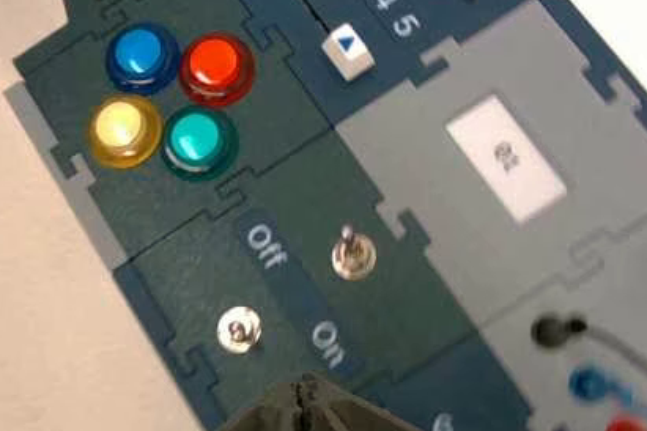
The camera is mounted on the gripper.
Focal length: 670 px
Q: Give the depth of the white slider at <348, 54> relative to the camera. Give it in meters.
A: Depth: 0.268 meters.
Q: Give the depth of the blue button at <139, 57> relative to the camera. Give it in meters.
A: Depth: 0.287 meters.
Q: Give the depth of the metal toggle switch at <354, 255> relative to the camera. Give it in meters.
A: Depth: 0.268 meters.
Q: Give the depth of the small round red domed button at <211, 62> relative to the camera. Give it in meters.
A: Depth: 0.282 meters.
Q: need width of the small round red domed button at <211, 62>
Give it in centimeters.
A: I'd say 3.2 centimeters.
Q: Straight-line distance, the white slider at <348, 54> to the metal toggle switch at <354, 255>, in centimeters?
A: 8.1 centimeters
